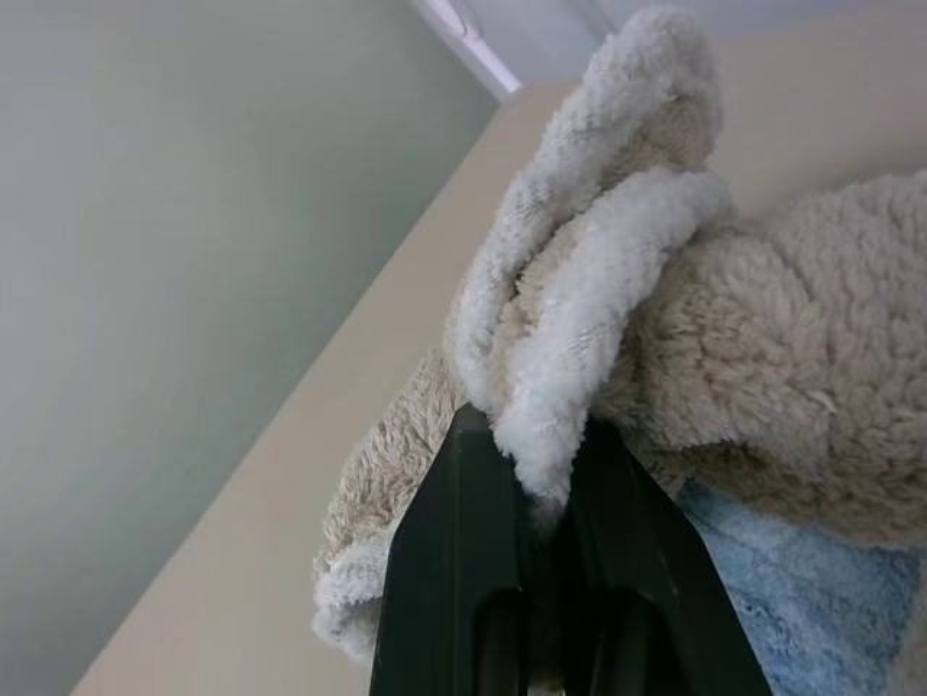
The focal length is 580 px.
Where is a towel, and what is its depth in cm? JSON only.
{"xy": [755, 334], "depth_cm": 6.5}
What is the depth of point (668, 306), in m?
0.071
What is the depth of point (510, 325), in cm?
7.2
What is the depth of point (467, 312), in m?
0.078
